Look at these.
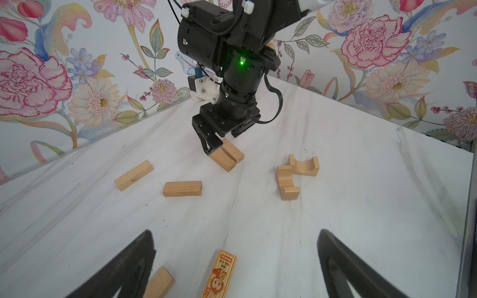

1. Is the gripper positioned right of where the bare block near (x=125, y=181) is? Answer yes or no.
yes
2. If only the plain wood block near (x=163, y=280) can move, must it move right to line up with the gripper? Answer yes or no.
yes
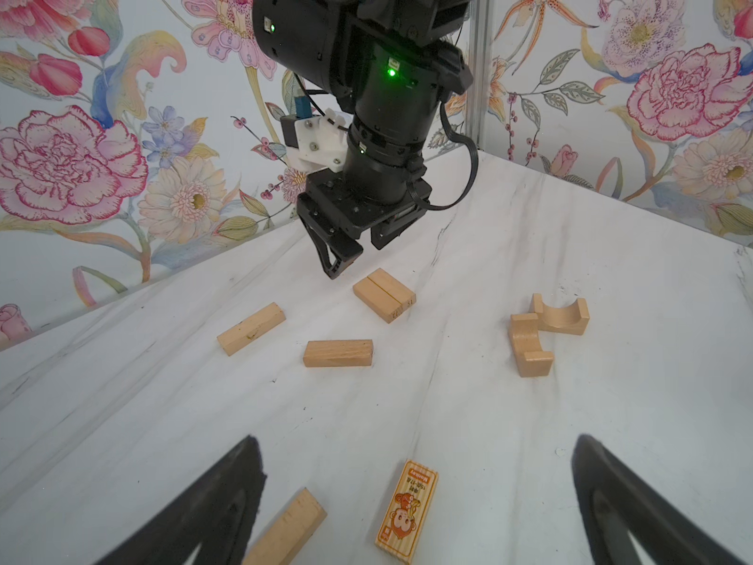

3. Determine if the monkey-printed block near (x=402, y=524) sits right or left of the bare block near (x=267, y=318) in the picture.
right
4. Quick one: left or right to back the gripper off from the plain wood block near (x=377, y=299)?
right
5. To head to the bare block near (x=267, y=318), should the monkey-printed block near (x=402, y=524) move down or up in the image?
up
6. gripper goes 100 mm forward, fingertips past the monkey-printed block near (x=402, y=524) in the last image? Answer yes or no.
yes
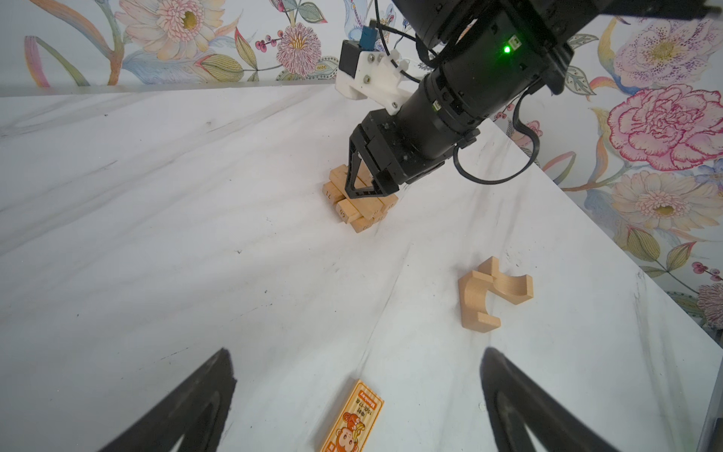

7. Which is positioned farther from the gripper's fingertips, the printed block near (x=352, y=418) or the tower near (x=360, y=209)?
the tower
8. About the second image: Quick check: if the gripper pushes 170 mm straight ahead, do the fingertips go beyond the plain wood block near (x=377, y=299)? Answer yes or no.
no
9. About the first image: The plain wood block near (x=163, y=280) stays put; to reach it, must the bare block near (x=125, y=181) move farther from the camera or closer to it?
closer
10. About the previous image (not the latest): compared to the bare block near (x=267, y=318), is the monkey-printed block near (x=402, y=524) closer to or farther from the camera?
closer
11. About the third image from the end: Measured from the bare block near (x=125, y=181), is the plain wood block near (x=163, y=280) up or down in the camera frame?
down
